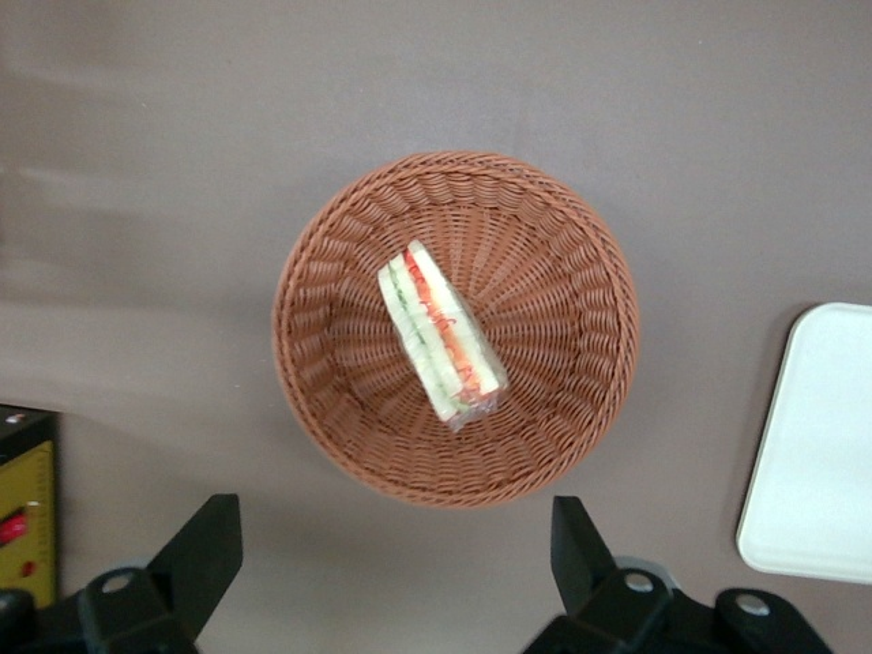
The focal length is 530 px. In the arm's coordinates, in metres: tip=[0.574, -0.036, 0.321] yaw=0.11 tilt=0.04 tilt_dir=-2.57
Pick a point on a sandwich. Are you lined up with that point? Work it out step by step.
Sandwich: at (439, 334)
Spot straight below the gripper: (430, 354)
Offset right in the picture ≈ 0.006 m
Offset up in the picture ≈ 0.011 m
Picture right, in the arm's axes = (cos(yaw), sin(yaw)) = (cos(0.11), sin(0.11)) = (0.994, 0.110)
Picture up, in the arm's axes = (-sin(yaw), cos(yaw)) = (-0.110, 0.994)
Move = offset right × picture right + offset up × picture up = 0.006 × (0.994, 0.110) + 0.011 × (-0.110, 0.994) = (0.005, 0.012) m
New position = tip + move = (0.574, -0.036) + (0.005, 0.012) = (0.579, -0.024) m
Length of the move = √(0.005² + 0.012²) = 0.013 m
Lined up (within 0.02 m)? 0.013 < 0.02, so yes
